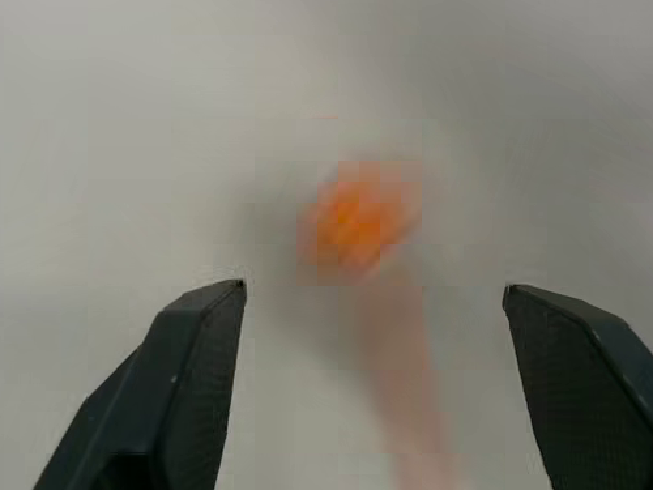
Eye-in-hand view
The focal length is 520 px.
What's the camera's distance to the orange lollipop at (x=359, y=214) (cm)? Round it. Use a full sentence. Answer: In this image, the depth of the orange lollipop at (x=359, y=214) is roughly 14 cm.
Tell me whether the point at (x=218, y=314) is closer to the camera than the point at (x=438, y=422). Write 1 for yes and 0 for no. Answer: 1
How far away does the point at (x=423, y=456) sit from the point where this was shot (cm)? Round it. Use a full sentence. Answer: Measured from the camera, the point at (x=423, y=456) is 13 cm away.
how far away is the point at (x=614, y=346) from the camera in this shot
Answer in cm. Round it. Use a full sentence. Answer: The camera depth at the point at (x=614, y=346) is 7 cm.
